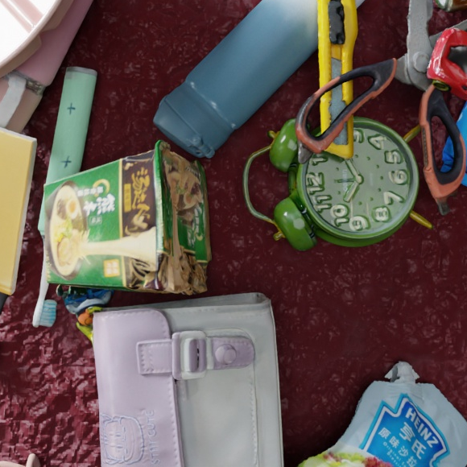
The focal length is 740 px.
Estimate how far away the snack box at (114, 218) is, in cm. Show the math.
Endpoints: (39, 220), (208, 220)
Physical size ≈ 13.6 cm
Size in the image = 208 - 39 = 169 px
Depth = focal length * physical size / size in the image = 740 * 13.6 / 169 = 59.6 cm
